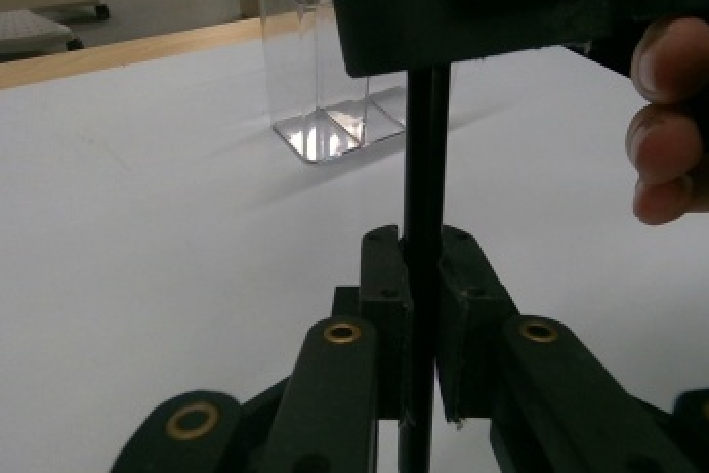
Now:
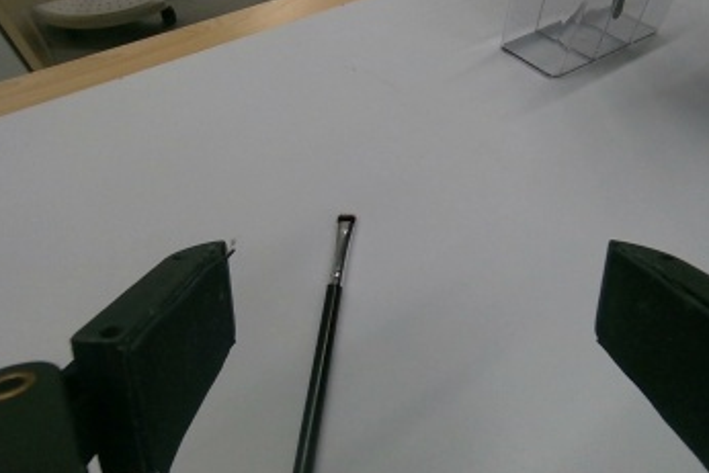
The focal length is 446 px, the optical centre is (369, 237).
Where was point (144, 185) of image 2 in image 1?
out of view
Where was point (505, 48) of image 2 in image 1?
[274, 127]
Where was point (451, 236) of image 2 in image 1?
[83, 369]
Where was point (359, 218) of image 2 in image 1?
out of view
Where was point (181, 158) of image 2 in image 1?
out of view
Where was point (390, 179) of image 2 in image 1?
[52, 285]
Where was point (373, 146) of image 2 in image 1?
[58, 240]
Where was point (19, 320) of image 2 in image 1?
out of view
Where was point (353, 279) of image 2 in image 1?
out of view
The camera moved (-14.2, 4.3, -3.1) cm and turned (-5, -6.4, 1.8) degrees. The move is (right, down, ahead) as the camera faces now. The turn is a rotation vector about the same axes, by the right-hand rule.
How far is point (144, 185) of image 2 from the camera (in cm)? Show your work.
In image 1: out of view, so can't triangulate
Depth ≈ 26.6 cm
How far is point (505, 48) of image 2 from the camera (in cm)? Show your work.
In image 1: (274, 127)
Lens distortion: small
Without the rotation = (274, 127) rotated by (5, 6.4, -1.8) degrees = (319, 89)
Disparity in x = 319 - 505 = -186 px
Pixels from centre = 319 - 369 = -50 px
Depth = (focal length × move right - pixels from centre × move ahead) / disparity = (446 × (-14.2) - (-50) × (-3.1)) / (-186) = (-6333.2 - 155) / (-186) = -6488.2 / (-186) = 34.9 cm
